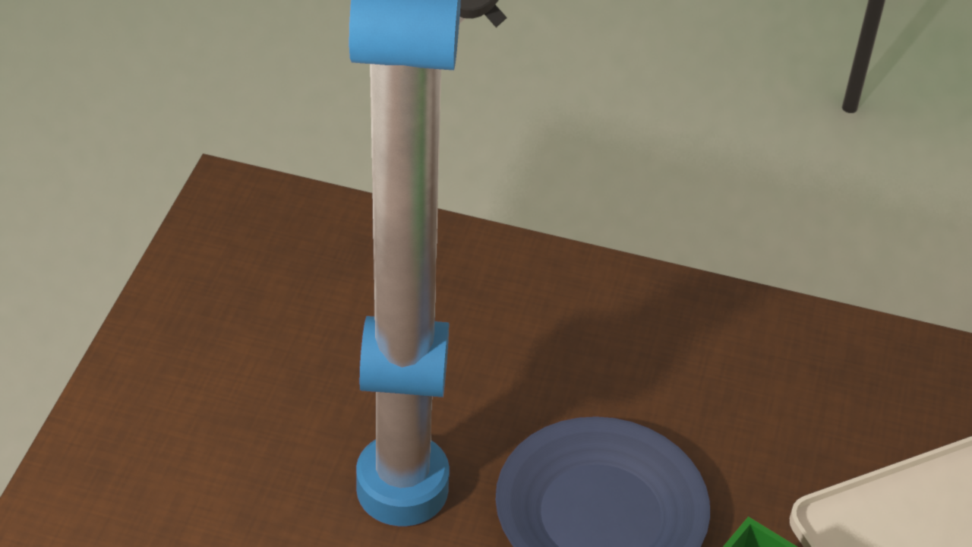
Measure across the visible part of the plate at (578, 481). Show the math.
Real span ~ 17.3 cm
Edges: (497, 481), (703, 481)
Apparent span = 703 - 497 = 206 px
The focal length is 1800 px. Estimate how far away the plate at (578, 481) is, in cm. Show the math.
Depth = focal length * real span / apparent span = 1800 * 17.3 / 206 = 151.2 cm
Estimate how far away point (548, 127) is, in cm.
312.2
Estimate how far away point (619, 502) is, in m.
1.518
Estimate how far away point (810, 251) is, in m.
2.941
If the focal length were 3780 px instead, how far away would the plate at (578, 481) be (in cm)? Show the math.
Depth = focal length * real span / apparent span = 3780 * 17.3 / 206 = 317.4 cm
